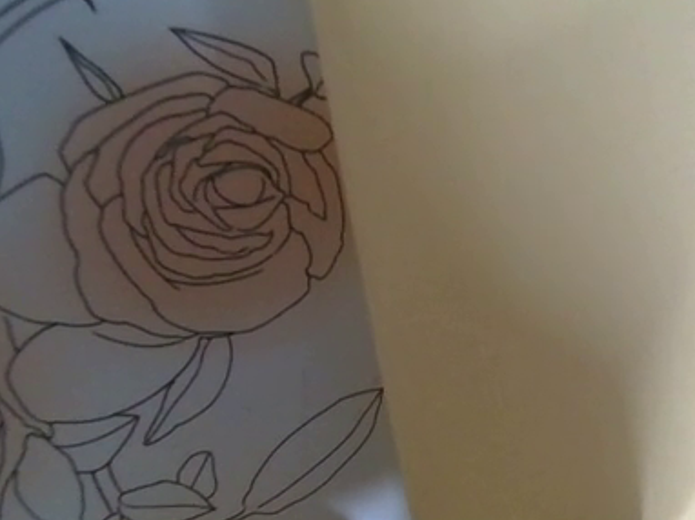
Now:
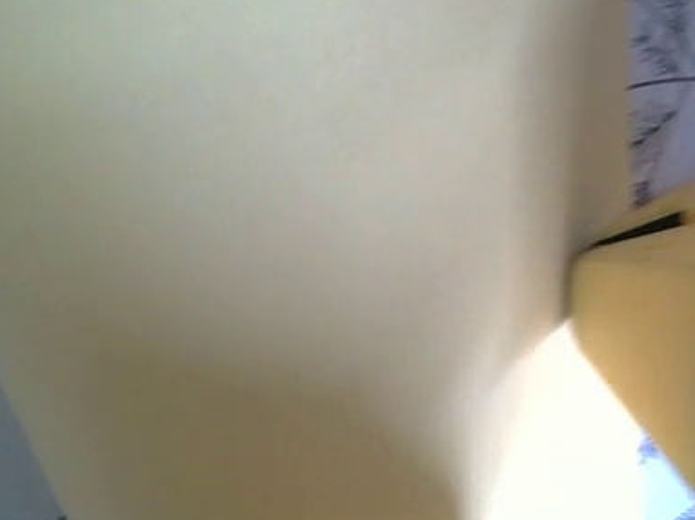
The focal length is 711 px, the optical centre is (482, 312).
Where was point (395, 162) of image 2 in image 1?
[686, 335]
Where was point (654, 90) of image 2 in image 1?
out of view
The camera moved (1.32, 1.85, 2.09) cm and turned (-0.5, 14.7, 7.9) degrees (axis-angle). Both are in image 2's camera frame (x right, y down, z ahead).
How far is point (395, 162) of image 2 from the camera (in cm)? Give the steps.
Same point in image 1: (686, 335)
Lens distortion: small
Without the rotation = (686, 335) rotated by (0.5, -14.7, -7.9) degrees = (500, 313)
Parallax in y = 313 - 162 = 151 px
Pixels from centre = 313 - 312 = 1 px
Depth = (focal length · move down - pixels from centre · move ahead) / parallax = (711 · 1.85 - 1 · 2.09) / 151 = (1315.35 - 2.09) / 151 = 1313.26 / 151 = 8.7 cm
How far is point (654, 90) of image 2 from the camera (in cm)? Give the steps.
Same point in image 1: out of view, so can't triangulate
Estimated depth ≈ 11.7 cm
